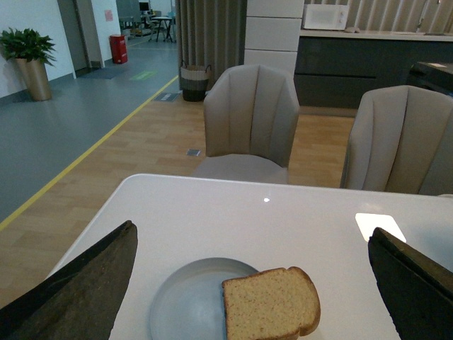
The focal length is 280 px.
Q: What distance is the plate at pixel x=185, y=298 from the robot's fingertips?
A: 42.0 centimetres, roughly.
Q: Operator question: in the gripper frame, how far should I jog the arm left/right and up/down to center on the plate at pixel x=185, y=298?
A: You'd move 7.7 centimetres to the left and 34.6 centimetres down.
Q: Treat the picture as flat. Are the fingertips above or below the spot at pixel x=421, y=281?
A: The fingertips appear above the spot at pixel x=421, y=281 in the picture.
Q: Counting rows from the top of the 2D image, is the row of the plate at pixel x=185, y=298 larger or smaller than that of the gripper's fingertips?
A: The row number is larger for the plate at pixel x=185, y=298.
